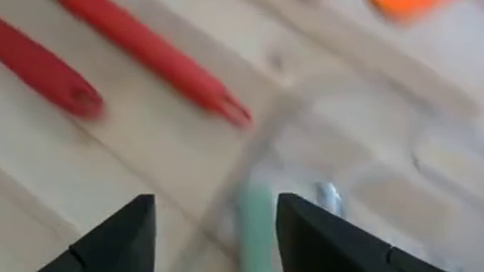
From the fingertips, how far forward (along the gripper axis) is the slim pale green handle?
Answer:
Approx. 0.110 m.
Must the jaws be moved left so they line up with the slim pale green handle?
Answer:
No.
